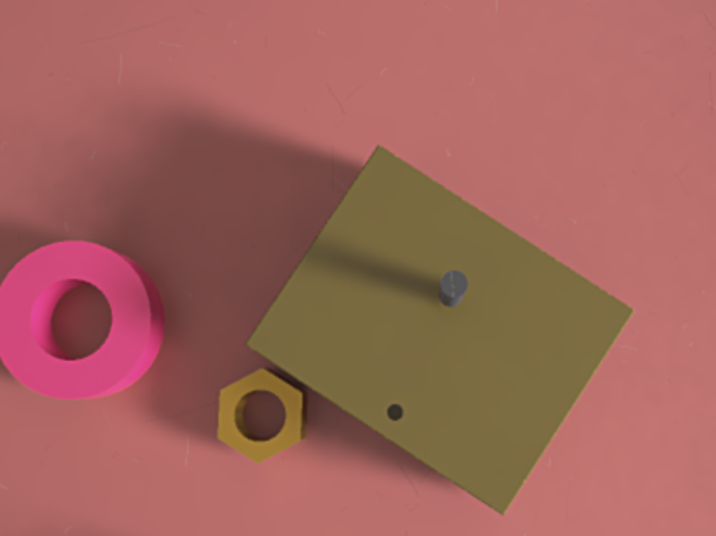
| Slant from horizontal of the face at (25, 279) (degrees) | 0 |
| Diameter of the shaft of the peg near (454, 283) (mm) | 9 |
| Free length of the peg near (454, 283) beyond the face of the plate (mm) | 42 |
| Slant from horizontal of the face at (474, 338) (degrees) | 0 |
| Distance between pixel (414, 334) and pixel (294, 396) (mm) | 59 |
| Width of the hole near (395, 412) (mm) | 6 |
